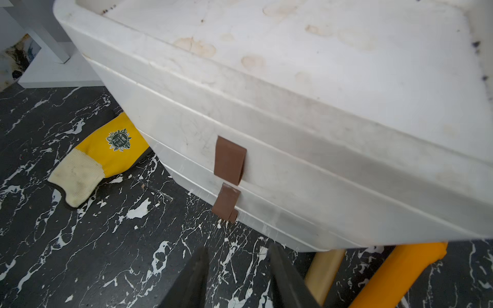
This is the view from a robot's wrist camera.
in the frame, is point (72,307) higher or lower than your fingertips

Lower

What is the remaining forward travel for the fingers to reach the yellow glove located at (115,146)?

~0.232 meters

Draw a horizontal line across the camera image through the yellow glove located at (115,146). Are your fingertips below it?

Yes

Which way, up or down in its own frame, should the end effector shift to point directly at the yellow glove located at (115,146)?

Down

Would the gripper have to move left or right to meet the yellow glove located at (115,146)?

Left

